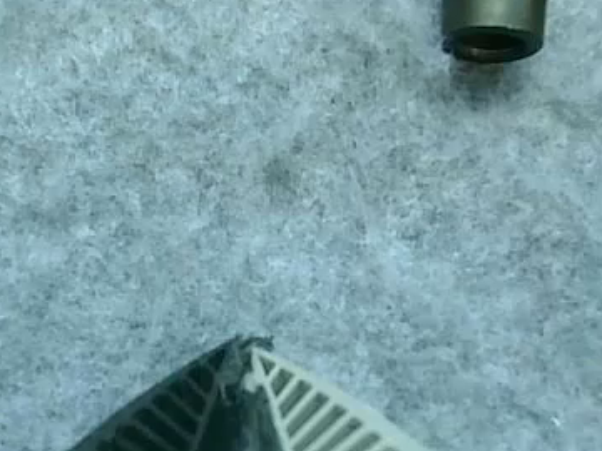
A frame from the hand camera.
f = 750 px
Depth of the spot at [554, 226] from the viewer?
approximately 0.137 m
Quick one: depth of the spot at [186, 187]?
approximately 0.140 m
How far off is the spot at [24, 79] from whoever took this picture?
approximately 0.143 m
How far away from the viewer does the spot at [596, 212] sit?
approximately 0.137 m
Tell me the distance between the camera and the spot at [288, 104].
approximately 0.141 m
